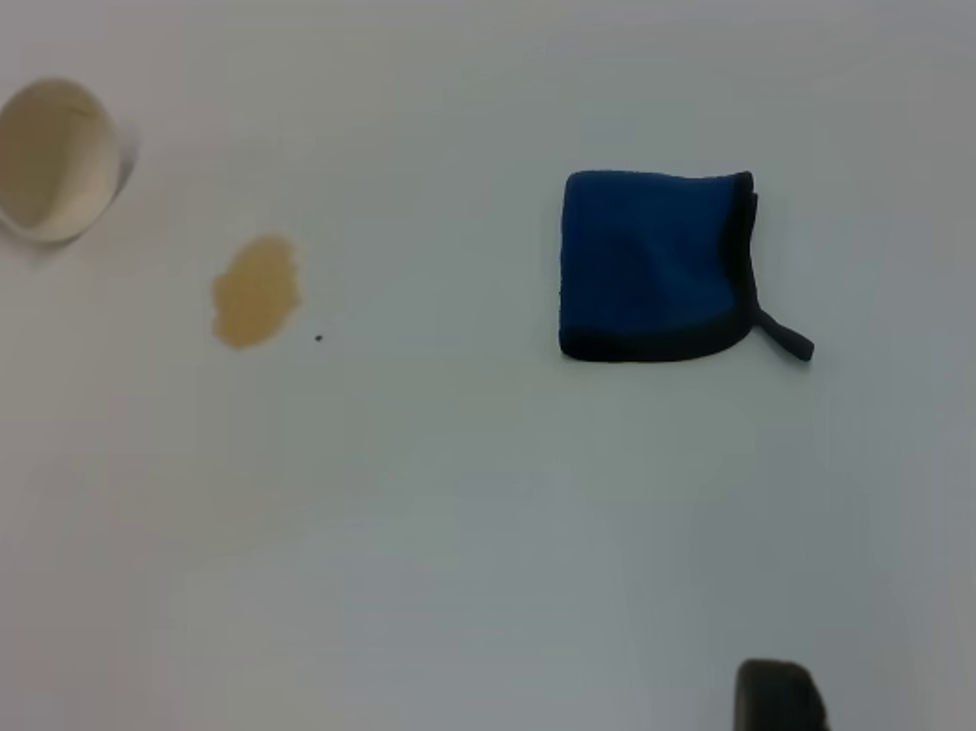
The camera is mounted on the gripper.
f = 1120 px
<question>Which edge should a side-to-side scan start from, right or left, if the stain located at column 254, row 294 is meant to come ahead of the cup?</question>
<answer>Right.</answer>
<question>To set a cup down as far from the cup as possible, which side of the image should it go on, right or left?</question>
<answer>Right.</answer>
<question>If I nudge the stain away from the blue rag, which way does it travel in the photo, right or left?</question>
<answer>Left.</answer>
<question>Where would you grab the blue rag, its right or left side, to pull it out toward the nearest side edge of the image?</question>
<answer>Right.</answer>
